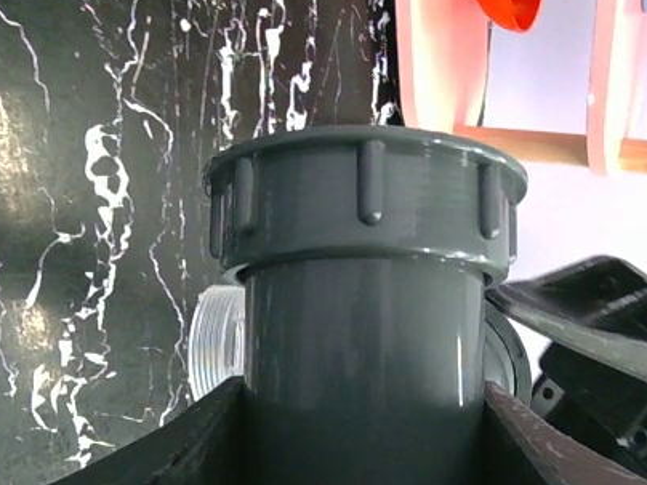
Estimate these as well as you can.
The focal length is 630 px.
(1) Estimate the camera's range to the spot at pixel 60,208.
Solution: The spot at pixel 60,208 is at a depth of 12.7 in.
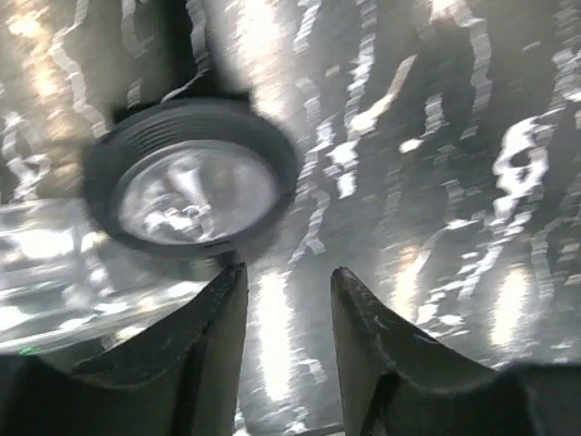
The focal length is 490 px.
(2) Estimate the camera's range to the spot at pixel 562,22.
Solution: The spot at pixel 562,22 is at a depth of 7.9 in.
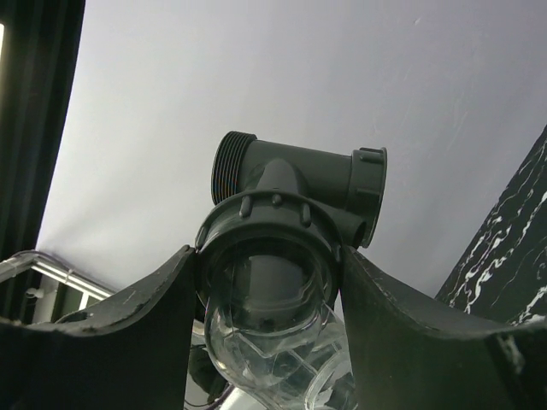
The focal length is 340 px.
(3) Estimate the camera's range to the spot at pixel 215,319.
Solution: The spot at pixel 215,319 is at a depth of 5.0 in.
